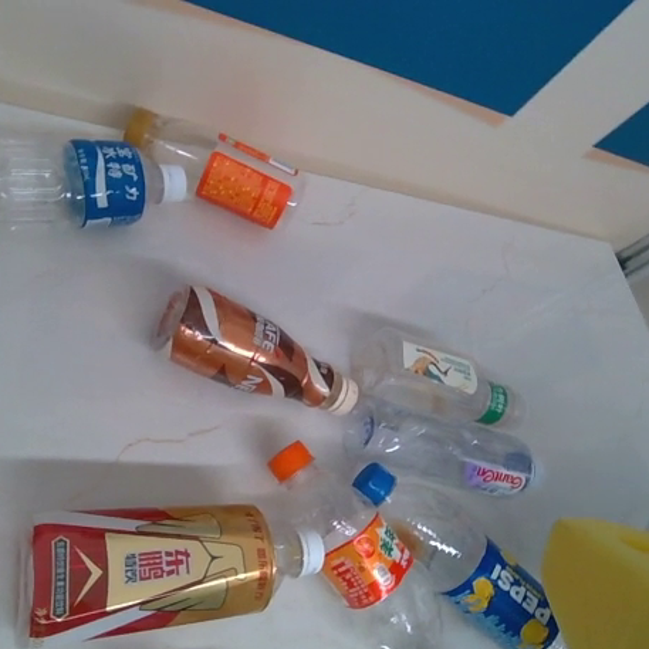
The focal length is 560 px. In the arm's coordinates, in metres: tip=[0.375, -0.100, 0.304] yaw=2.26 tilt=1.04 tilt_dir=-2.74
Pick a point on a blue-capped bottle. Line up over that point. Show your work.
Blue-capped bottle: at (483, 581)
Going straight down, the gripper lands at: (69, 621)
Gap right in the image ~ 0.279 m
Gap up in the image ~ 0.030 m
Image right, in the arm's axes = (cos(yaw), sin(yaw)) = (cos(2.26), sin(2.26)) = (-0.636, 0.772)
Image up, in the arm's axes = (-sin(yaw), cos(yaw)) = (-0.772, -0.636)
Move = gap right * image right + gap up * image up = 0.279 * (-0.636, 0.772) + 0.030 * (-0.772, -0.636) = (-0.201, 0.196) m
Goal = tip + move = (0.375, -0.100) + (-0.201, 0.196) = (0.174, 0.096) m
Length of the move = sqrt((-0.201)**2 + 0.196**2) = 0.281 m
Lined up before the move (within 0.02 m)? 0.281 >= 0.02, so no
